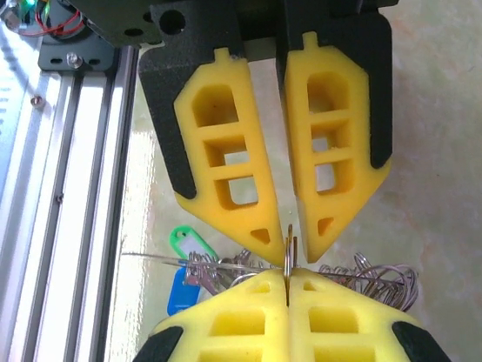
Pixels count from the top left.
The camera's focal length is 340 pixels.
From the camera's perspective, if the gripper moves sideways to knock the blue tag at (180, 291) aside, is the gripper side closest to the blue tag at (180, 291) its right or left?
[a] left [b] right
a
I want to add a text label beside the blue tag at (180, 291) on its side away from the gripper. Should it go to the left or right of the blue tag at (180, 291)?
[a] right [b] left
b
